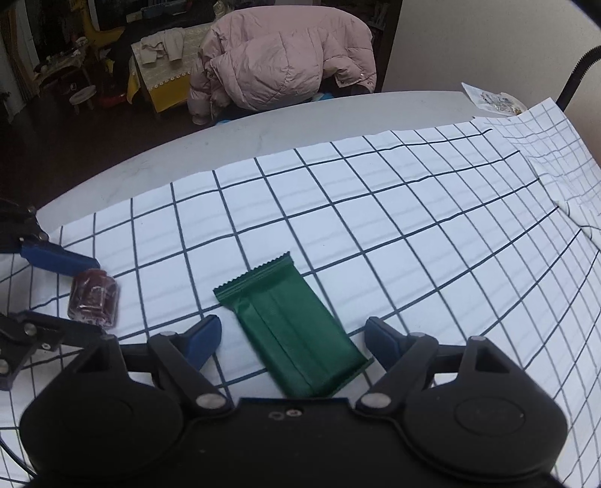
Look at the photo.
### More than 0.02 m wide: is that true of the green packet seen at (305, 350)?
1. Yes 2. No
1

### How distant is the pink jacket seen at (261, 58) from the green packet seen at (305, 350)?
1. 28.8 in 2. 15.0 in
1

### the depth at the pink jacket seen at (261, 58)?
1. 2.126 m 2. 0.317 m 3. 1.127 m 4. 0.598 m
4

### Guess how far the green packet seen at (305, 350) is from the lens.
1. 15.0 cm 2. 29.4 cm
1

